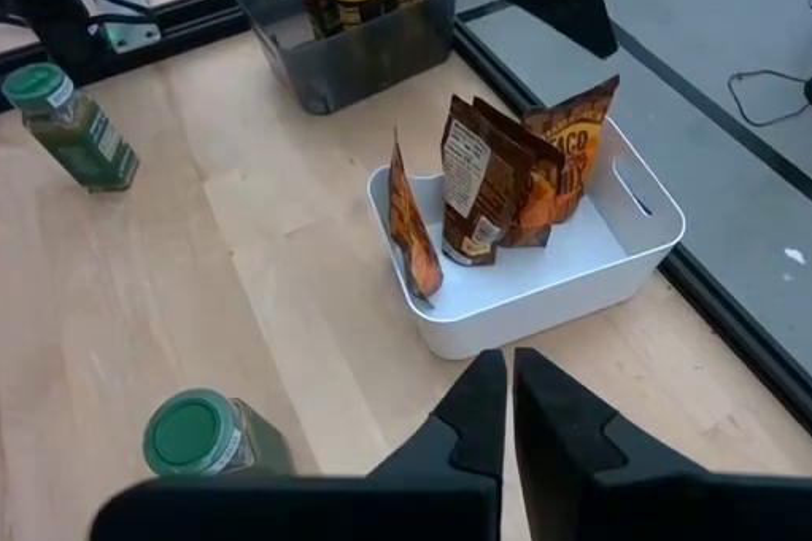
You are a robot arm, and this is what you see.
> If the camera image is displayed rotated a half-turn, which side, left or right, would the brown packet at (488, 164) be on relative to the green-lidded jar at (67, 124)?
Left.
> If the picture stays fixed, which way must the frame move to put the green-lidded jar in the centre, right or left?
Left.
> For someone behind the camera facing the same way, is the white tray at (610, 247) on their right-hand side?
Yes.
